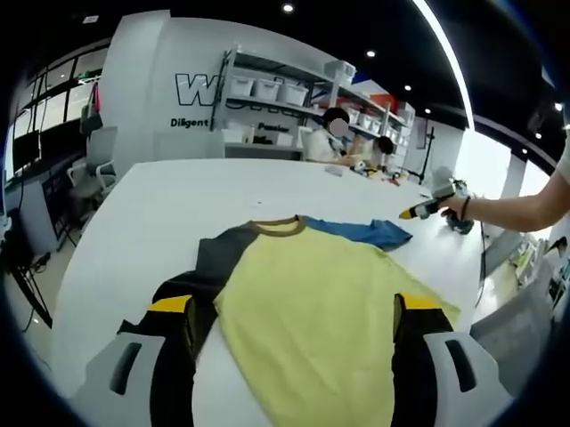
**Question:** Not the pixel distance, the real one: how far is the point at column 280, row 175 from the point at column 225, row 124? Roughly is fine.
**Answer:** about 167 centimetres

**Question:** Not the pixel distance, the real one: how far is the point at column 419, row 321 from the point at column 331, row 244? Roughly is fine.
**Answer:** about 33 centimetres

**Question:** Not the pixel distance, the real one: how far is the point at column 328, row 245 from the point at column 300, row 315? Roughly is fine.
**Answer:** about 19 centimetres

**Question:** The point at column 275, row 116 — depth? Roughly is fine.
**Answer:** about 268 centimetres

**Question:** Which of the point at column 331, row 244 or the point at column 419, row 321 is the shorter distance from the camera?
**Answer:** the point at column 419, row 321

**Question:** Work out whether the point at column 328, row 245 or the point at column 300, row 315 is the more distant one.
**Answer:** the point at column 328, row 245

